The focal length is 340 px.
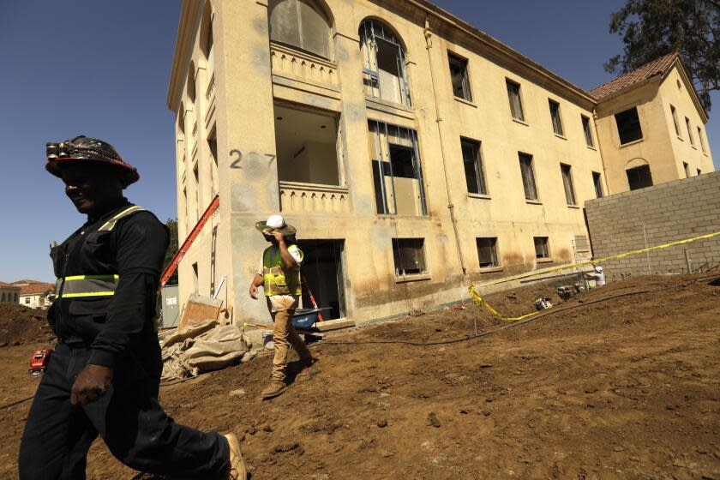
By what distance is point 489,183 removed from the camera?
12547mm

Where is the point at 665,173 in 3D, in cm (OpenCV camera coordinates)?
(1570, -341, 1767)

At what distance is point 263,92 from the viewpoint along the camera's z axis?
27.0 ft

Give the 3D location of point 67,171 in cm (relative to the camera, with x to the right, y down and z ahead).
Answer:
(-172, -40, 202)

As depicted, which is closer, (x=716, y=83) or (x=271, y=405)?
(x=271, y=405)

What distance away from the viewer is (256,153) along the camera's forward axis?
311 inches

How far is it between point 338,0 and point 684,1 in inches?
1102

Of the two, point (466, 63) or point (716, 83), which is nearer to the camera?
point (466, 63)

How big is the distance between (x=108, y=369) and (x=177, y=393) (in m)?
4.11

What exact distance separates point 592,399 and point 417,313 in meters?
6.60

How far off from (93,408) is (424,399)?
2879 millimetres

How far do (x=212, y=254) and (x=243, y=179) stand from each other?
2.30 m

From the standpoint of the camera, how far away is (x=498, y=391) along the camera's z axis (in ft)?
11.6

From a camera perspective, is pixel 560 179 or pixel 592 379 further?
pixel 560 179

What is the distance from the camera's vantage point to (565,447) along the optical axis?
240 cm

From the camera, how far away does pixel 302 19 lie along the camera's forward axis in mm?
9469

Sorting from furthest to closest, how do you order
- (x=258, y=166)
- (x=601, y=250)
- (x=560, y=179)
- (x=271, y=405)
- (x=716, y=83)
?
(x=716, y=83) > (x=560, y=179) > (x=601, y=250) > (x=258, y=166) > (x=271, y=405)

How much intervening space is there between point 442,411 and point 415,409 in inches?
11.2

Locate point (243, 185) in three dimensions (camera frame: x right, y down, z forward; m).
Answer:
(-2.56, -1.20, 7.58)

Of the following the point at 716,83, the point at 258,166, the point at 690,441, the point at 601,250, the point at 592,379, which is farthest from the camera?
the point at 716,83

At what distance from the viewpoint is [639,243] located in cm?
1220

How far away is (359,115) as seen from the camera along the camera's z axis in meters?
9.68

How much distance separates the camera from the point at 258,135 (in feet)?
26.2
